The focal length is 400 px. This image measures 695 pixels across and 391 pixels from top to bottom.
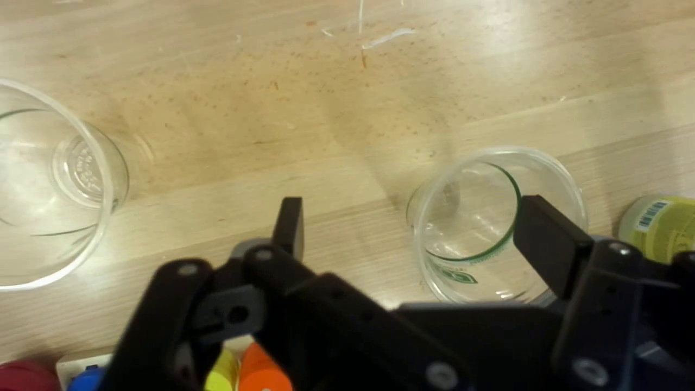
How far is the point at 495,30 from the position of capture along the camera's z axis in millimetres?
299

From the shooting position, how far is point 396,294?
31.5 cm

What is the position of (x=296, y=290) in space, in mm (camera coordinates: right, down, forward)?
(-12, 21, 91)

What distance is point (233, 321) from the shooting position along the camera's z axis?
0.113 m

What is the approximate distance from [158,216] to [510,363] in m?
0.269

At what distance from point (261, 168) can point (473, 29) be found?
0.188 meters

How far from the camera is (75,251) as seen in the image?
282 mm

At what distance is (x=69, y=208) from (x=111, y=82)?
0.092 m

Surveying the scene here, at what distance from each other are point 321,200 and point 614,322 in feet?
0.759

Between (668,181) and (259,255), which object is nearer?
(259,255)

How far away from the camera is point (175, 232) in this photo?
0.949ft

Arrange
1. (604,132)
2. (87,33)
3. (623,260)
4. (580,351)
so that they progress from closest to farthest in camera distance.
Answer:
1. (580,351)
2. (623,260)
3. (87,33)
4. (604,132)

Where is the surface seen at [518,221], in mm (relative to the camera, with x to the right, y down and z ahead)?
(69, 10, 162)

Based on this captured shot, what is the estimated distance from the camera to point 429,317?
8.8cm

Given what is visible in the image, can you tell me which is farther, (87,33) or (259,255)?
(87,33)

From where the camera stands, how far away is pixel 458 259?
0.315 meters

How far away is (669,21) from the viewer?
0.312m

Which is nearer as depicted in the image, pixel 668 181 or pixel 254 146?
pixel 254 146

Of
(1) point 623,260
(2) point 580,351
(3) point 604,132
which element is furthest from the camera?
(3) point 604,132

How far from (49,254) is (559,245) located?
0.315 meters

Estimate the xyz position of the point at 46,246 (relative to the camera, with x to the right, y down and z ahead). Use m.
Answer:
(-0.209, 0.034, 0.277)

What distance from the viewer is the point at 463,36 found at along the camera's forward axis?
29.7 centimetres

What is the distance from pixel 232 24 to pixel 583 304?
274 millimetres
